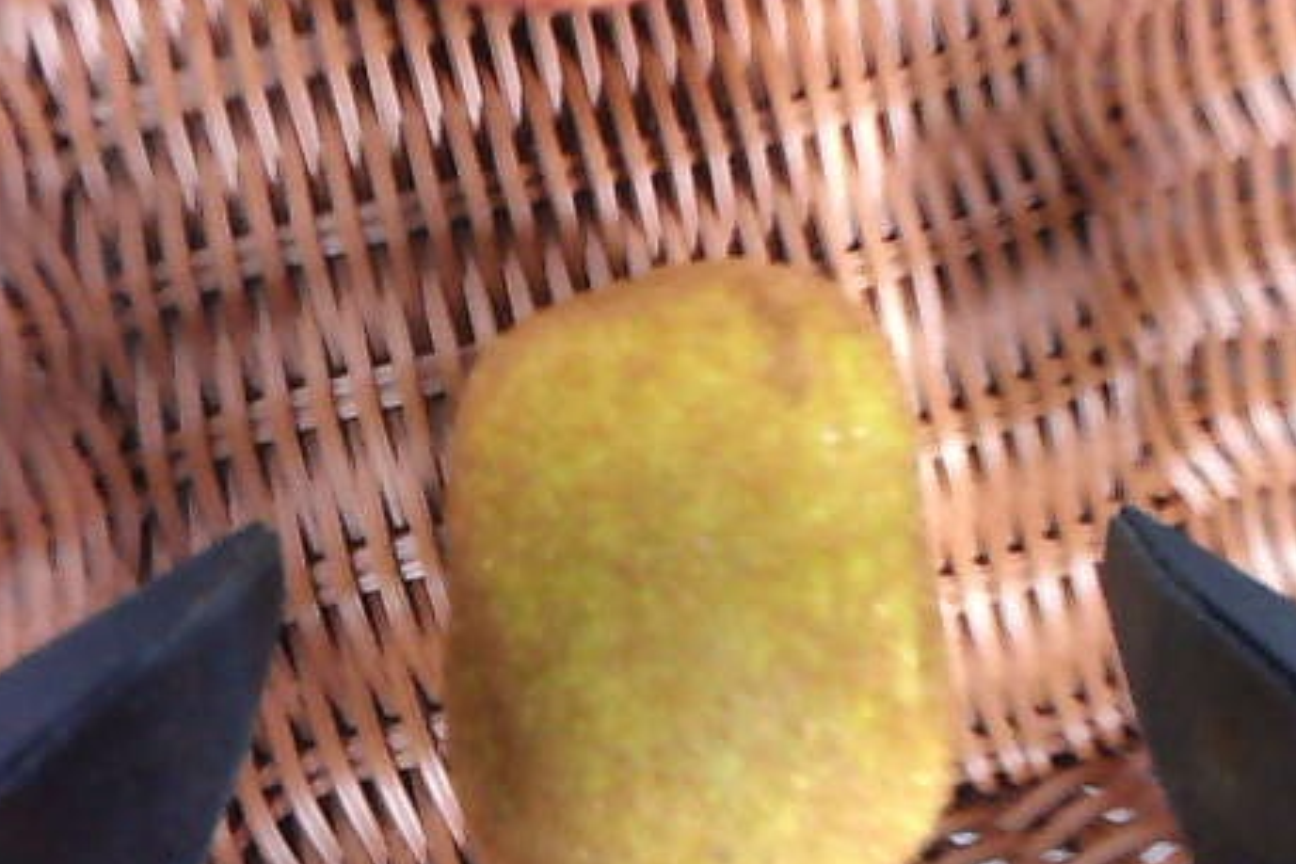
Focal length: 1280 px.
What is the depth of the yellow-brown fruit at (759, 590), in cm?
12.4
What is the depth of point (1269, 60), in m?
0.15
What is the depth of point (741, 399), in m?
0.12
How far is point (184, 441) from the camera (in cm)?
15.8
